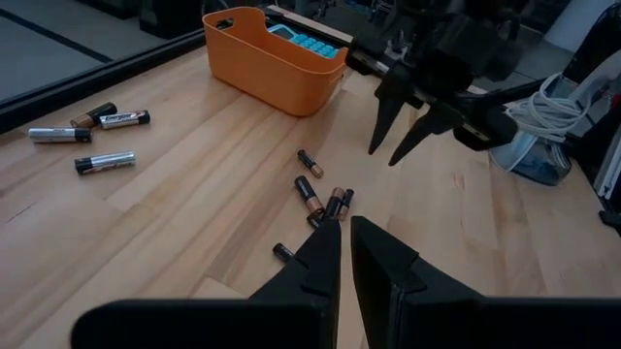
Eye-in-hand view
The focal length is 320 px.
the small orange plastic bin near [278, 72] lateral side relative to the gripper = left
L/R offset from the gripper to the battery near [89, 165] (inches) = 8.7 to the left
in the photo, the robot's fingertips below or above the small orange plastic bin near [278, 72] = below
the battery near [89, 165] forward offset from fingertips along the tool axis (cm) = 18.1
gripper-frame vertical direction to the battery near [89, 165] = down
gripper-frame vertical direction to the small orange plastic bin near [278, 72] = up
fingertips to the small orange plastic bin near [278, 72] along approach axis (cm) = 34.4
